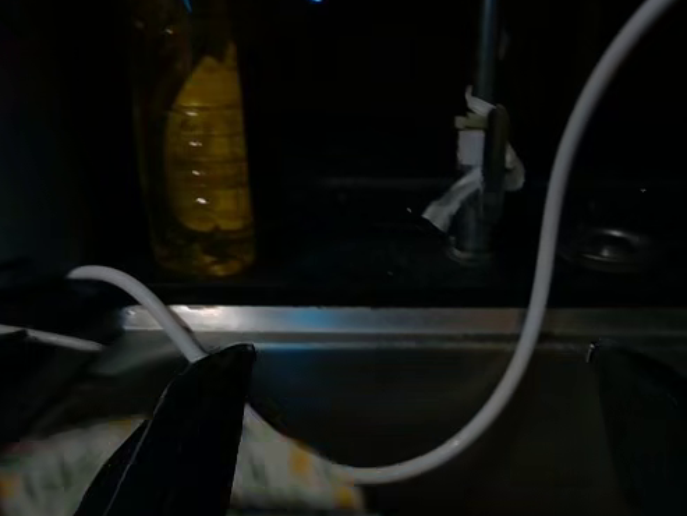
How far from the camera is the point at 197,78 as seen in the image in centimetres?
38.5

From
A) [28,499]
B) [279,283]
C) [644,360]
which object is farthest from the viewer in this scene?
[279,283]

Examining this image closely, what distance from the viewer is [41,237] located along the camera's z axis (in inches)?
15.31

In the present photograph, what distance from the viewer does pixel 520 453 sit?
382 millimetres

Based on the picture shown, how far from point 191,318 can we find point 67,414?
0.324 ft

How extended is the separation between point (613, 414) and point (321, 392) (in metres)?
0.307

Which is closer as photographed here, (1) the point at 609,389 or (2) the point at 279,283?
(1) the point at 609,389

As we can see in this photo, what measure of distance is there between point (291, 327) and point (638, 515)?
31.6cm

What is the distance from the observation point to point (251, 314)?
1.294 ft

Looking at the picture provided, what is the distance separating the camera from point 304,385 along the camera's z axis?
1.266 ft

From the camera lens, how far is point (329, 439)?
395mm

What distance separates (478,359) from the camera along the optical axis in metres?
0.371

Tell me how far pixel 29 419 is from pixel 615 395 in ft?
1.009

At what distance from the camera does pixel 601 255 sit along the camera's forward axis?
0.396 metres

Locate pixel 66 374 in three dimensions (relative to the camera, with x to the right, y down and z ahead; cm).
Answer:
(-16.5, 6.9, 33.9)

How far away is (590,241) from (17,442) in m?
0.385

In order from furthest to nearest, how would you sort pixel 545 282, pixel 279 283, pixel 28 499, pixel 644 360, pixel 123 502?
pixel 279 283
pixel 545 282
pixel 28 499
pixel 644 360
pixel 123 502

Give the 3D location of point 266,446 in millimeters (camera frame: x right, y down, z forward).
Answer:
(-50, 122, 361)

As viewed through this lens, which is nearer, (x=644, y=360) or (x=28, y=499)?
(x=644, y=360)

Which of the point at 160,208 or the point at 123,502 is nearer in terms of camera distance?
the point at 123,502

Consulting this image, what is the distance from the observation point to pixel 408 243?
1.454ft

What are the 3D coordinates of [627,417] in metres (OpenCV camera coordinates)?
(0.047, 0.026, 0.088)

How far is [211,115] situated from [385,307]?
178 millimetres
